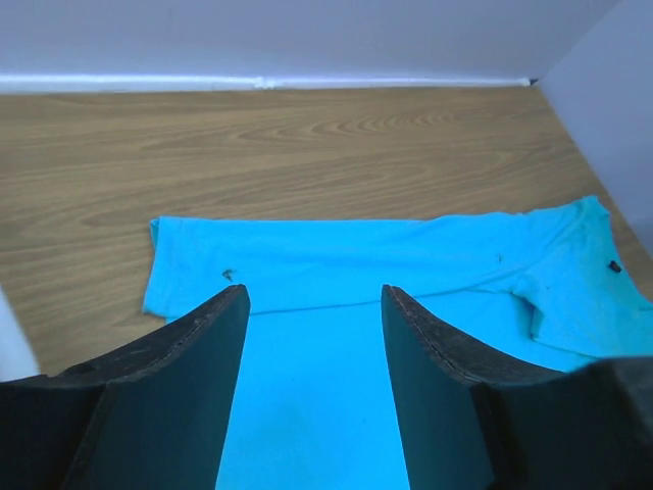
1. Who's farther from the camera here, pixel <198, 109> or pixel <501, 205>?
pixel <501, 205>
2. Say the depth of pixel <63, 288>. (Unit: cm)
30.7
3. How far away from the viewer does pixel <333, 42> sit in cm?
47.3
